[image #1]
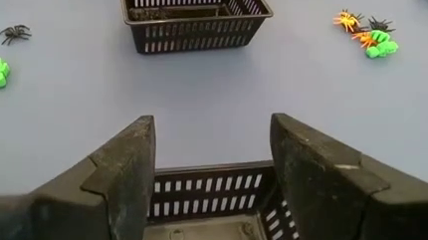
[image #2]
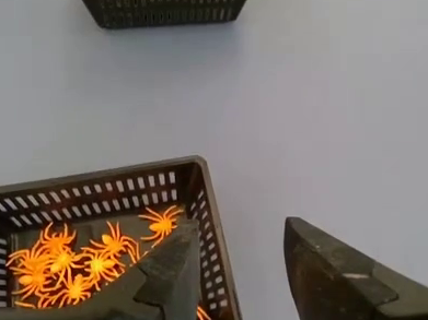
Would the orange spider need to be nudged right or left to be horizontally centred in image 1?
left
